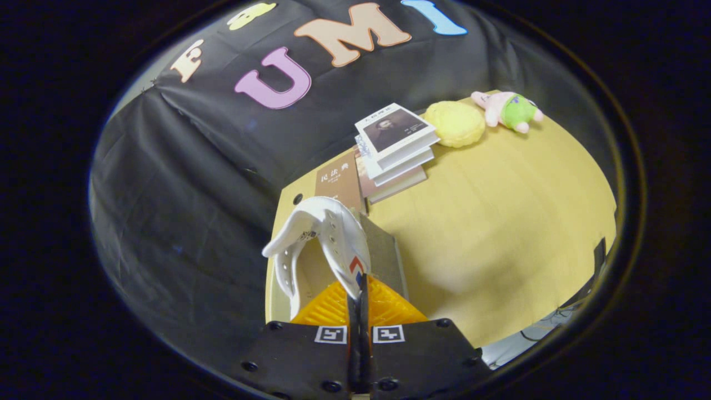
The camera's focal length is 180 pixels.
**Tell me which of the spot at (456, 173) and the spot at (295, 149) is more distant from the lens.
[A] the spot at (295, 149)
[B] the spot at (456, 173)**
[A]

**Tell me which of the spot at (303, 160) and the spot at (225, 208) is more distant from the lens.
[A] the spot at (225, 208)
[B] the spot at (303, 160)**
[B]

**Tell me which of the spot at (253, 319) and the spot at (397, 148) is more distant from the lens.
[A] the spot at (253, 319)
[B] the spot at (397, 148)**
[A]

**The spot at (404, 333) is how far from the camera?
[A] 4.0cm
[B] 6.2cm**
[B]

